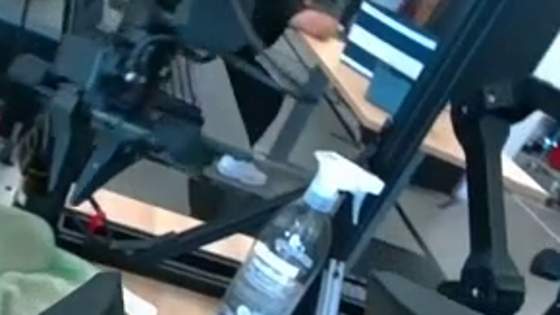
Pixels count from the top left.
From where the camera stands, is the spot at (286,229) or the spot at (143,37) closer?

spot at (143,37)

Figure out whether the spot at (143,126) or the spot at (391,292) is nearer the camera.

spot at (391,292)

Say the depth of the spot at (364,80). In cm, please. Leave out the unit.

269.7

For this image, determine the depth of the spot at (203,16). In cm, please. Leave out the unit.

48.0

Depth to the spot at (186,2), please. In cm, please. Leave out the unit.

47.5

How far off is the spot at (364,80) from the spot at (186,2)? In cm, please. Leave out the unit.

226.7

